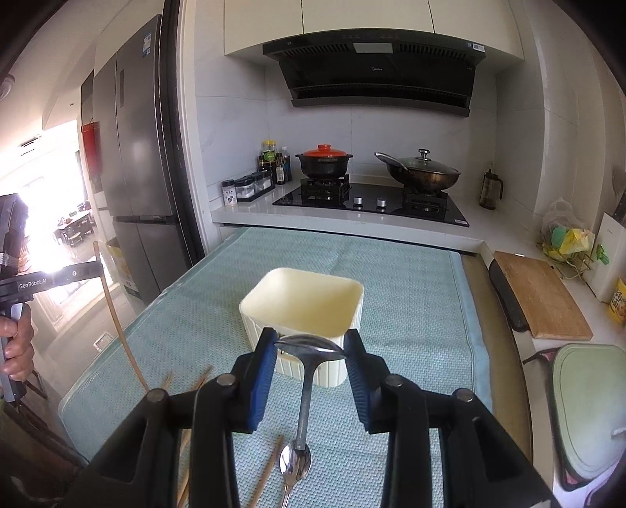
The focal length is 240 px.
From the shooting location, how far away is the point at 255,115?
3.493 feet

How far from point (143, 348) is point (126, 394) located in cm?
12.0

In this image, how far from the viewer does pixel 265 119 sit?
1159 millimetres

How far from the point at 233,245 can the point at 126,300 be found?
1.859 m

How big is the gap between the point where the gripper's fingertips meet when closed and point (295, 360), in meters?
0.226

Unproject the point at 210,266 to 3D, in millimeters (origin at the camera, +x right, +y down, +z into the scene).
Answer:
(-294, -13, 677)

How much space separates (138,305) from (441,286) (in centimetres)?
226.2

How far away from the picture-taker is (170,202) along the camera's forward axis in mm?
918

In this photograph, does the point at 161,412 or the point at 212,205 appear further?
the point at 212,205

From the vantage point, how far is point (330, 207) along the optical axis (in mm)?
864

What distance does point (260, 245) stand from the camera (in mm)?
771

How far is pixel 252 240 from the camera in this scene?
79.8cm

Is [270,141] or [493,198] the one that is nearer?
[493,198]

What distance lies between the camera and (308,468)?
0.756 feet

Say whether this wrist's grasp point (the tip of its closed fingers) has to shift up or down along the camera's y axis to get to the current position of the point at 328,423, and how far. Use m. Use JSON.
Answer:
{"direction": "down", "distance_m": 0.184}

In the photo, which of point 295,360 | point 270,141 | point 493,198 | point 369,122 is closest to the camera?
point 295,360

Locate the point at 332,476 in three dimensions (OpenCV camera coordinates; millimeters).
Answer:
(30, 267, 226)

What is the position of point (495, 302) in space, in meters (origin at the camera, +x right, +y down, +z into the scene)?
(0.468, 0.081, 0.470)

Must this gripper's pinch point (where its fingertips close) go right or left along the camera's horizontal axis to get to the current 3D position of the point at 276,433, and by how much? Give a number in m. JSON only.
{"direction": "left", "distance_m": 0.047}

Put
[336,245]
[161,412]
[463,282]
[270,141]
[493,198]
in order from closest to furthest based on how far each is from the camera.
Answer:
1. [161,412]
2. [463,282]
3. [336,245]
4. [493,198]
5. [270,141]

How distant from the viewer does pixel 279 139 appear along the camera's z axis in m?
1.233

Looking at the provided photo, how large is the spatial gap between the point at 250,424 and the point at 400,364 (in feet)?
1.221

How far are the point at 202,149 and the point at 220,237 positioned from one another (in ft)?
1.302

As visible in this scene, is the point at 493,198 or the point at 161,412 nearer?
the point at 161,412

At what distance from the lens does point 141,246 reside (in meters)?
1.209

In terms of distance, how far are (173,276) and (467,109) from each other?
68.76 inches

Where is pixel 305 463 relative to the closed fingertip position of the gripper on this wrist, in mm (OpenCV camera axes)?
(-6, 209, 104)
